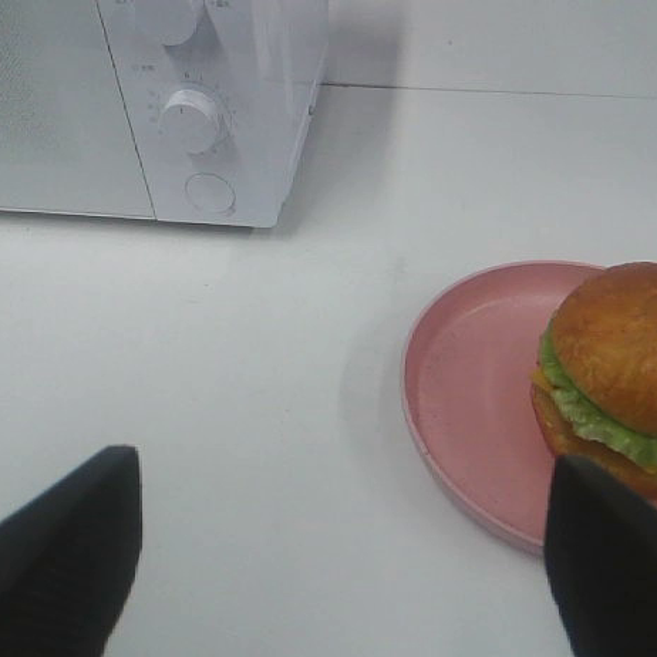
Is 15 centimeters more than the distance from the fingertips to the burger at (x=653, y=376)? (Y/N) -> N
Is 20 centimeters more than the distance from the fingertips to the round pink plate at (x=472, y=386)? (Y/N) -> N
